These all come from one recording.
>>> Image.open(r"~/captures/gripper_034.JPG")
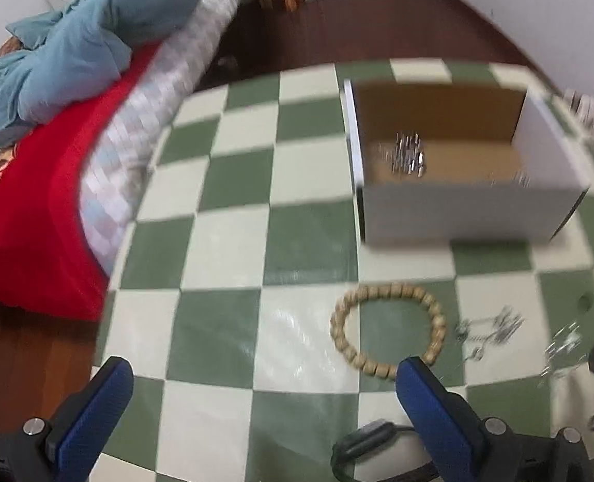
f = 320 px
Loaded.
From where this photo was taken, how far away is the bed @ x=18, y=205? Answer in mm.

342

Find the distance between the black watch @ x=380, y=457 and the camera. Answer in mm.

167

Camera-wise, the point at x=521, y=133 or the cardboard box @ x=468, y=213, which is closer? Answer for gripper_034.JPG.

cardboard box @ x=468, y=213

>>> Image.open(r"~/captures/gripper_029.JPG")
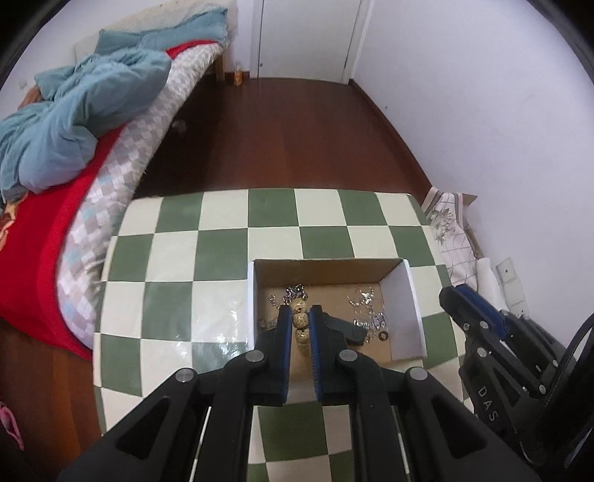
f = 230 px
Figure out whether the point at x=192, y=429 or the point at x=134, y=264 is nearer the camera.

point at x=192, y=429

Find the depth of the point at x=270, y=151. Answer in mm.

1080

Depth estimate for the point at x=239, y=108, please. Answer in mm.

1284

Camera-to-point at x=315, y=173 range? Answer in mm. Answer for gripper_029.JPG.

1045

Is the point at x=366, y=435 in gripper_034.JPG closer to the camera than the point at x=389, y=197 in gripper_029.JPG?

yep

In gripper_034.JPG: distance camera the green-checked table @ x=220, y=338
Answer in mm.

233

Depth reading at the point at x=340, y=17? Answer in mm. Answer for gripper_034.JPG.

1461

